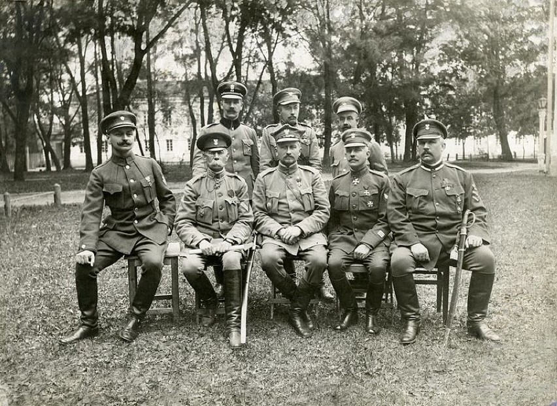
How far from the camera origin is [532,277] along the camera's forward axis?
4352mm

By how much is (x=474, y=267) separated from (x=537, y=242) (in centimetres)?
162

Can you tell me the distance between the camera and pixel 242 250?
12.4ft

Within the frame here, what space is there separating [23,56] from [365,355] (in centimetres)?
355

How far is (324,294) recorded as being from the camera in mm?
4535

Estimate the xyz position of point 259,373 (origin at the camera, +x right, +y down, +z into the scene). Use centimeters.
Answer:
(-12, 112, 304)

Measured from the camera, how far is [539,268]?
4363 mm

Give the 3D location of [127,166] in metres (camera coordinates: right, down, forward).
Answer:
(-1.27, -0.31, 3.92)

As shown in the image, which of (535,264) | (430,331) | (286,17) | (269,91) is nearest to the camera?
(430,331)

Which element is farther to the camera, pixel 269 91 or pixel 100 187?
pixel 269 91

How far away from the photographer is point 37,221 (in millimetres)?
5934

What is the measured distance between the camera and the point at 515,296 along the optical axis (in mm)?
4188

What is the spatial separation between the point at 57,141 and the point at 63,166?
4.54ft

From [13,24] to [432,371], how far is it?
3945 mm

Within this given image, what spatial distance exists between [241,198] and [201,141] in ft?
1.94

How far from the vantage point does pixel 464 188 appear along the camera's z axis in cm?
376

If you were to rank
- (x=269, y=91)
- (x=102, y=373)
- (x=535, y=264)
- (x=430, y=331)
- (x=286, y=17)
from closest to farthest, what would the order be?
(x=102, y=373) < (x=430, y=331) < (x=535, y=264) < (x=286, y=17) < (x=269, y=91)

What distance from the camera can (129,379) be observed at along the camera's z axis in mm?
3000

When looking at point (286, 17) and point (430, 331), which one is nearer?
point (430, 331)

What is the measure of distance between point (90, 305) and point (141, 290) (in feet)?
1.29

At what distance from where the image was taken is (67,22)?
395cm

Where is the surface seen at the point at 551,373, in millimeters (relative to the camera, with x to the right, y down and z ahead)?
(1863, 1167, 3174)

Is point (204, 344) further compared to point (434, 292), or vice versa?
point (434, 292)
